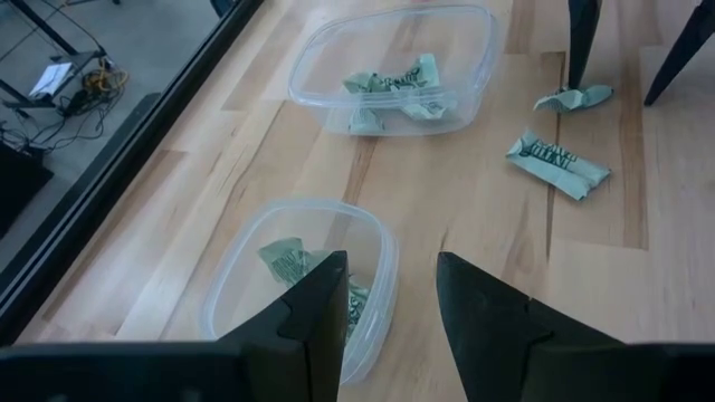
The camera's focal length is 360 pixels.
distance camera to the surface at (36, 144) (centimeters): 235.4
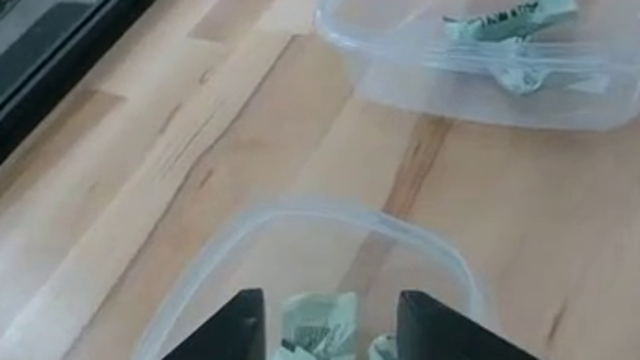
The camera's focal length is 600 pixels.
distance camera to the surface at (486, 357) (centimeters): 7.8
